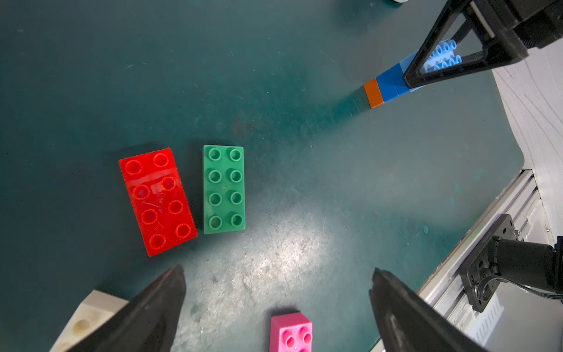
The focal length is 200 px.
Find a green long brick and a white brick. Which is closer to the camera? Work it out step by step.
Green long brick: at (224, 189), depth ≈ 15.2 cm
White brick: at (88, 316), depth ≈ 11.3 cm
Compare the depths: 11.3 < 15.2
Closer: white brick
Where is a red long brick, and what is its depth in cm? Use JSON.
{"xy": [158, 201], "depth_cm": 13.6}
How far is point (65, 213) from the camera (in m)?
0.127
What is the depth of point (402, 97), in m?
0.289
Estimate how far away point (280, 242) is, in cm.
18.5
